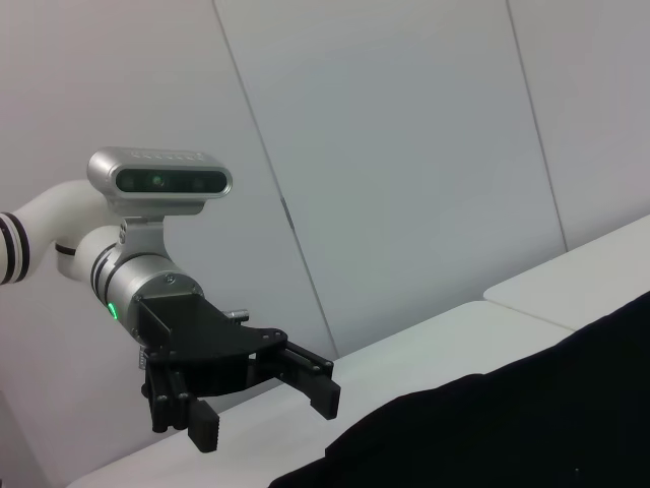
Out of the surface at (x=455, y=331) and the shirt at (x=527, y=417), closest to the camera is the shirt at (x=527, y=417).
The surface at (x=67, y=390) and the shirt at (x=527, y=417) sit about 58.5cm from each other.
The surface at (x=483, y=129) appears at a camera distance of 89.9cm.
Measured from the camera, the farther of the surface at (x=339, y=462) and the surface at (x=141, y=452) is the surface at (x=141, y=452).
The range from the camera to the surface at (x=88, y=107) is 77.1cm.
From the surface at (x=455, y=331) to the surface at (x=483, y=129) it is 30.5cm.
In this image, the depth of the surface at (x=521, y=423) is roughly 55.2cm.
